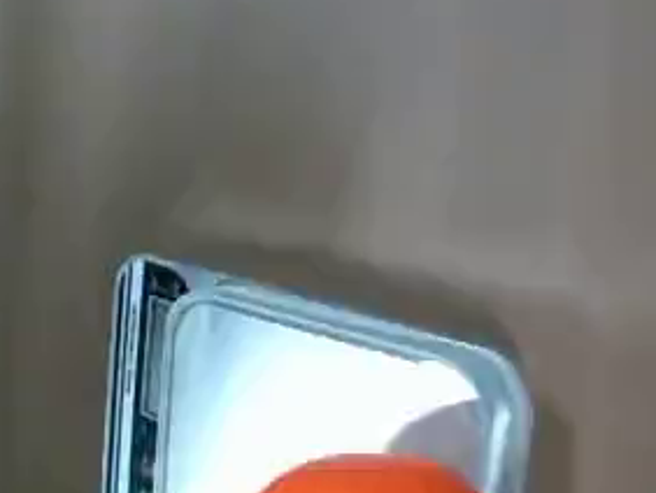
### Using depth, how far is pixel (277,43) from pixel (240,419)?
about 14.4 centimetres

### pixel (454,47) further than 20 centimetres from cam
Return a boolean.
true

### Is pixel (480,133) nearer to the camera than pixel (277,43), or the other way round?
pixel (480,133)

### Along the viewing direction, how far away is pixel (308,198)?
about 34.8 centimetres

### What distance is pixel (396,89) from the camera at?
about 32.0 centimetres

### What is the true 3D distance from pixel (396,89) to pixel (480,133)?
about 3.7 centimetres

### Please estimate how far pixel (454,47) lies from pixel (308,198).
about 8.3 centimetres

